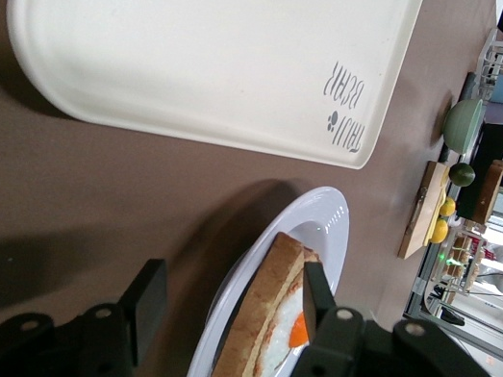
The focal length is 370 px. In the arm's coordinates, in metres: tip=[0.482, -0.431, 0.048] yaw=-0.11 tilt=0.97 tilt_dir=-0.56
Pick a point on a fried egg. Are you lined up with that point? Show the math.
Fried egg: pixel (280, 337)
Spot straight below the gripper: (152, 241)
Error right in the picture: about 0.059 m
Error up in the picture: about -0.103 m
Picture right, in the arm's axes = (cos(yaw), sin(yaw)) = (cos(-0.11), sin(-0.11)) = (0.994, -0.110)
Picture up, in the arm's axes = (-sin(yaw), cos(yaw)) = (0.110, 0.994)
Move = error right * picture right + error up * picture up = 0.059 * (0.994, -0.110) + (-0.103) * (0.110, 0.994) = (0.047, -0.109) m
Goal = tip + move = (0.482, -0.431) + (0.047, -0.109) = (0.529, -0.540) m
Distance to move = sqrt(0.047^2 + (-0.109)^2) = 0.119 m
Lined up (within 0.02 m)? 0.119 >= 0.02, so no
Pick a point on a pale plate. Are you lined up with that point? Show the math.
Pale plate: pixel (327, 217)
Spot straight below the gripper: (152, 241)
Error right in the picture: about 0.146 m
Error up in the picture: about -0.059 m, ignoring height (the point only appears above the landing spot because of the viewpoint)
Picture right, in the arm's axes = (cos(yaw), sin(yaw)) = (cos(-0.11), sin(-0.11)) = (0.994, -0.110)
Picture up, in the arm's axes = (-sin(yaw), cos(yaw)) = (0.110, 0.994)
Move = error right * picture right + error up * picture up = 0.146 * (0.994, -0.110) + (-0.059) * (0.110, 0.994) = (0.139, -0.075) m
Goal = tip + move = (0.482, -0.431) + (0.139, -0.075) = (0.621, -0.506) m
Distance to move = sqrt(0.139^2 + (-0.075)^2) = 0.158 m
Lined up (within 0.02 m)? 0.158 >= 0.02, so no
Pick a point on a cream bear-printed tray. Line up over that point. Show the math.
Cream bear-printed tray: pixel (215, 22)
Spot straight below the gripper: (152, 241)
Error right in the picture: about 0.055 m
Error up in the picture: about 0.104 m
Picture right, in the arm's axes = (cos(yaw), sin(yaw)) = (cos(-0.11), sin(-0.11)) = (0.994, -0.110)
Picture up, in the arm's axes = (-sin(yaw), cos(yaw)) = (0.110, 0.994)
Move = error right * picture right + error up * picture up = 0.055 * (0.994, -0.110) + 0.104 * (0.110, 0.994) = (0.066, 0.097) m
Goal = tip + move = (0.482, -0.431) + (0.066, 0.097) = (0.548, -0.334) m
Distance to move = sqrt(0.066^2 + 0.097^2) = 0.117 m
Already lined up (within 0.02 m)? 0.117 >= 0.02, so no
